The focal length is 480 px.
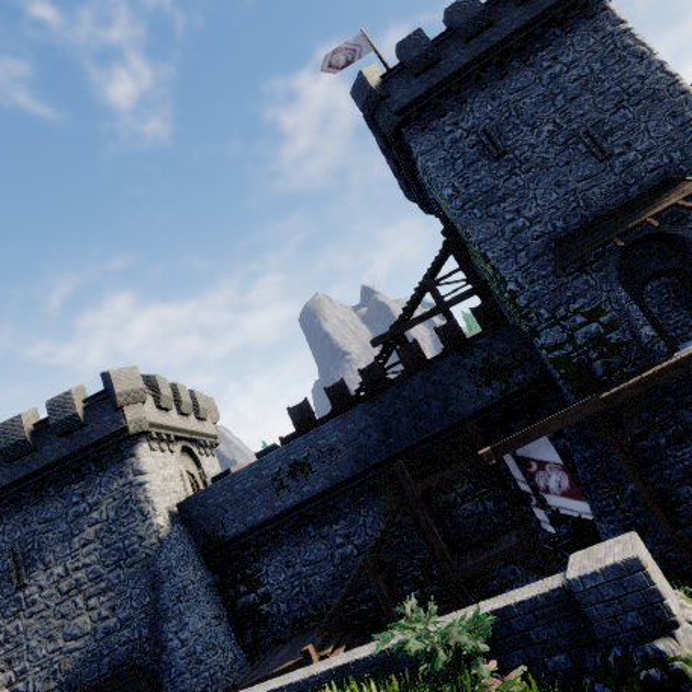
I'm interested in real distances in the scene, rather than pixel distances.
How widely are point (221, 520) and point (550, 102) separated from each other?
23.1 m

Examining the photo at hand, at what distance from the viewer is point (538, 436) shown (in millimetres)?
15330

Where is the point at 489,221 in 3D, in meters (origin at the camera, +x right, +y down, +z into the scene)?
(5.92, -5.17, 19.60)

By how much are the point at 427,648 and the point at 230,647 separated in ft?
59.5

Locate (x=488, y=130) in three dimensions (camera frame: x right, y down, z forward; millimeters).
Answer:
(6024, -9150, 19868)

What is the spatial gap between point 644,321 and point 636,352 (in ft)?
3.64

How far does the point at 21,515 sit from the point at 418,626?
2290 cm

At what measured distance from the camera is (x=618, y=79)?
1856 centimetres

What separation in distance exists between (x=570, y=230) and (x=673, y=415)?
746 centimetres

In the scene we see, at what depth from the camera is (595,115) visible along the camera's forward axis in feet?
61.3

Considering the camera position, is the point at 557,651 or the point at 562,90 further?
the point at 562,90

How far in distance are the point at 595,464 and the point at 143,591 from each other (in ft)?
61.3

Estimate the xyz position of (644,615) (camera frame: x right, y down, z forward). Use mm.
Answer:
(3700, 3310, 6263)

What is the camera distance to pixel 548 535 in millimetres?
19743

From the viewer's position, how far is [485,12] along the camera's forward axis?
1977 cm

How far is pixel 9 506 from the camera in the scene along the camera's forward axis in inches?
895

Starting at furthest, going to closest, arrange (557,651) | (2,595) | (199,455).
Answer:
(199,455)
(2,595)
(557,651)

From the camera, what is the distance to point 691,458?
15856 mm

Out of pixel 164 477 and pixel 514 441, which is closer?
pixel 514 441

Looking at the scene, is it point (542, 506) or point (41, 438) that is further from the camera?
point (41, 438)

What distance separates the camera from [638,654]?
615 cm

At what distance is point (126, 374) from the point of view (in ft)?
75.9

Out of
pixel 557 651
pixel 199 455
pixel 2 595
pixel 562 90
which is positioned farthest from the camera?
pixel 199 455
